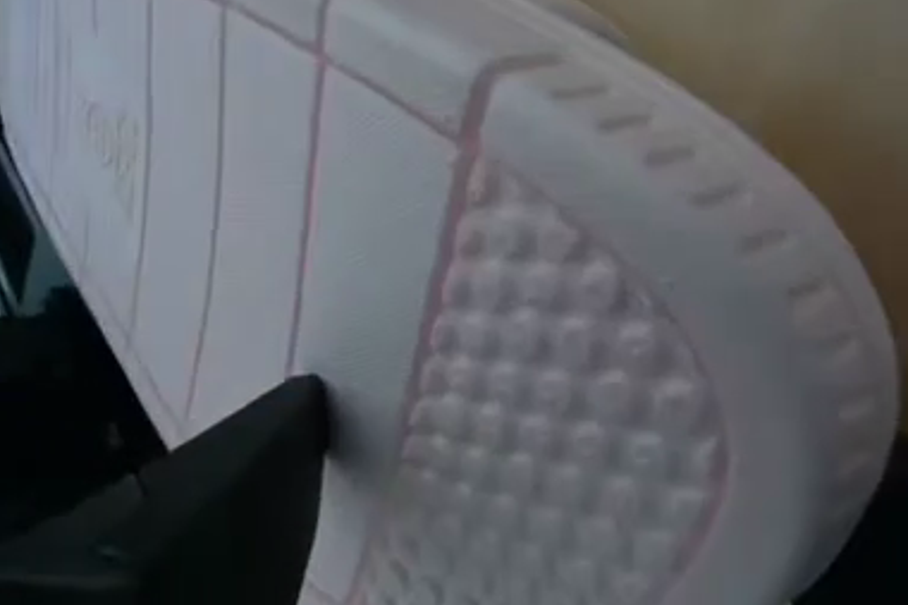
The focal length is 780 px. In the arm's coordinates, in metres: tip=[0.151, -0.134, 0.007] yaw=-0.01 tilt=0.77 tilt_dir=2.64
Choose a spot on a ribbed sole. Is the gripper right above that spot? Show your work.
Ribbed sole: at (481, 302)
Going straight down, the gripper lands at: (533, 420)
Offset right in the picture ≈ 0.012 m (as if seen from straight overhead; perspective puts the point's pixel left of the landing spot)
Offset up in the picture ≈ 0.017 m
Picture right, in the arm's axes = (cos(yaw), sin(yaw)) = (cos(-0.01), sin(-0.01)) = (1.000, -0.010)
Picture up, in the arm's axes = (-sin(yaw), cos(yaw)) = (0.010, 1.000)
Move = offset right · picture right + offset up · picture up = 0.012 · (1.000, -0.010) + 0.017 · (0.010, 1.000) = (0.012, 0.017) m
Goal = tip + move = (0.151, -0.134) + (0.012, 0.017) = (0.163, -0.117) m
Length of the move = √(0.012² + 0.017²) = 0.021 m
Lined up (within 0.02 m)? 0.021 ≥ 0.02, so no
